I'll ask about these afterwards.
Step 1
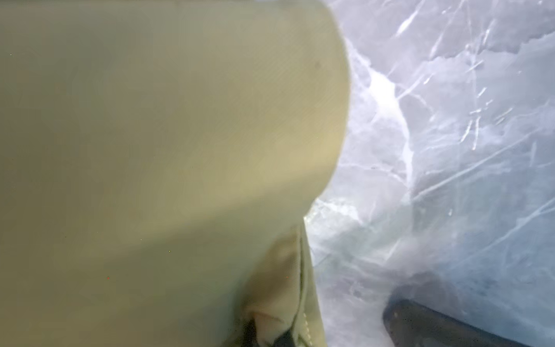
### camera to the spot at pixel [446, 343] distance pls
10.6 cm.

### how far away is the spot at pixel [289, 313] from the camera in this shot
9.2 cm.

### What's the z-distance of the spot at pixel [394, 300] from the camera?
11.7 cm.

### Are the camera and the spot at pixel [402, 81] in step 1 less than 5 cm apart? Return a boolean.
False

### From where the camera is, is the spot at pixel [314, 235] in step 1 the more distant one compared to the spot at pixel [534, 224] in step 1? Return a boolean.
False

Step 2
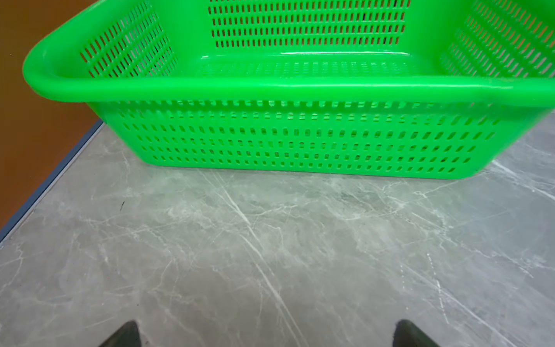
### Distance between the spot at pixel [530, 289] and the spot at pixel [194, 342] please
20.2 cm.

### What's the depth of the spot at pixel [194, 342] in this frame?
14.5 cm.

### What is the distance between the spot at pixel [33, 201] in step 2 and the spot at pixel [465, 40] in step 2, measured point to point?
43.0 cm.

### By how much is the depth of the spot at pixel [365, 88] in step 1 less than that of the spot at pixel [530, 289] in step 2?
5.5 cm.

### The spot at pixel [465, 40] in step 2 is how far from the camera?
27.4 cm.

